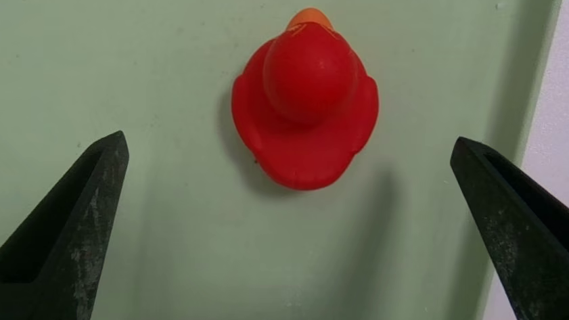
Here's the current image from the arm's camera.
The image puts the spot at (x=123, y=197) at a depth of 6.1 inches.
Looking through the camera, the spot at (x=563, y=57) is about 6.2 inches away.
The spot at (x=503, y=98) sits 6.2 inches from the camera.
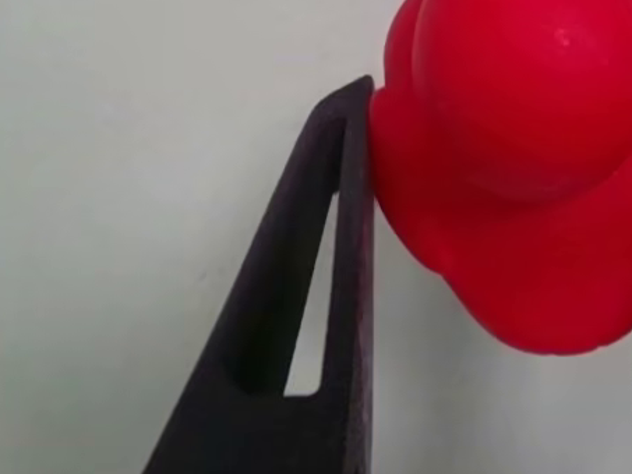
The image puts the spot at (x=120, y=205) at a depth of 8.3 inches.
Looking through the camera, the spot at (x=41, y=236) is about 8.5 inches away.
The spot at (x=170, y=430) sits 3.1 inches from the camera.
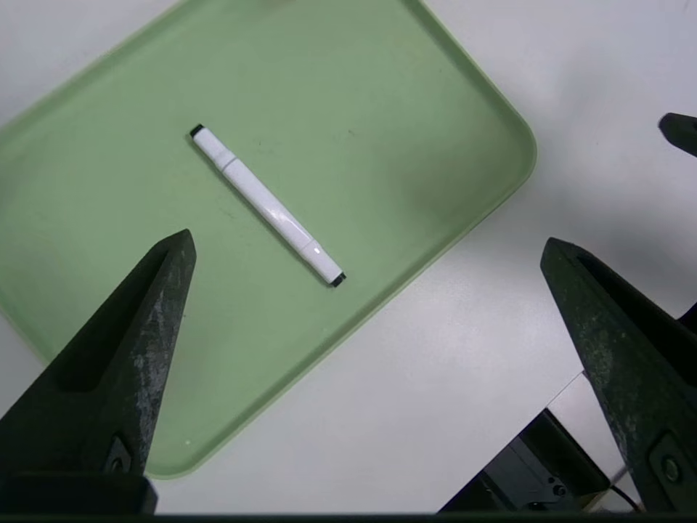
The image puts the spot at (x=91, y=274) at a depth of 12.7 inches.
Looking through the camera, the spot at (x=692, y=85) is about 15.9 inches away.
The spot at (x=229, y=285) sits 13.2 inches from the camera.
